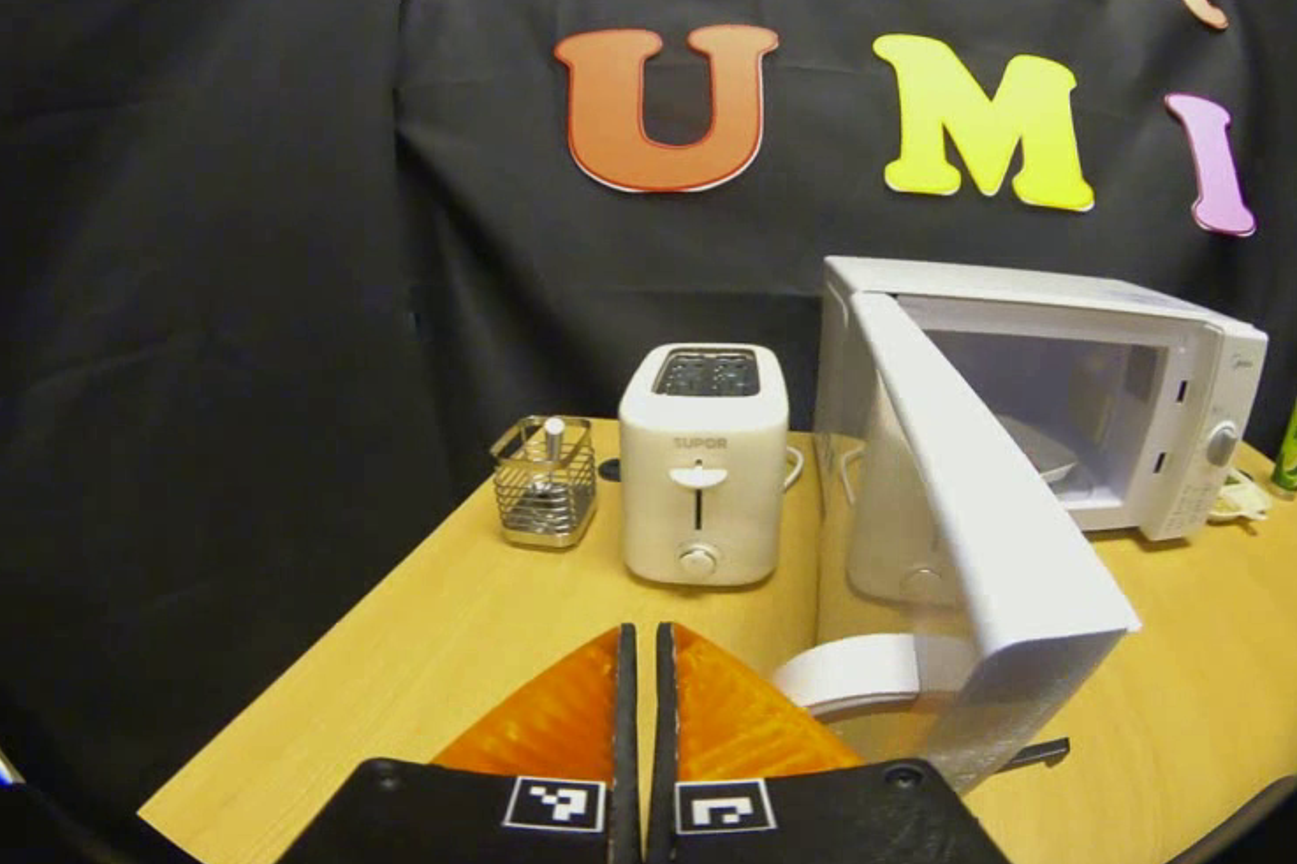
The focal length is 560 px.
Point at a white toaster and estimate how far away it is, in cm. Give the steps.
Location: (701, 407)
Edge pixels: (621, 466), (785, 462)
Apparent span = sqrt((785 - 621)**2 + (466 - 462)**2) = 164 px
Real span ~ 11.3 cm
Depth = focal length * real span / apparent span = 560 * 11.3 / 164 = 38.6 cm
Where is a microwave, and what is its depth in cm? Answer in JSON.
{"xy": [1091, 442], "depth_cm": 45.3}
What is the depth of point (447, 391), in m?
0.821
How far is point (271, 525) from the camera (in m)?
0.594
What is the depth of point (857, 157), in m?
0.675
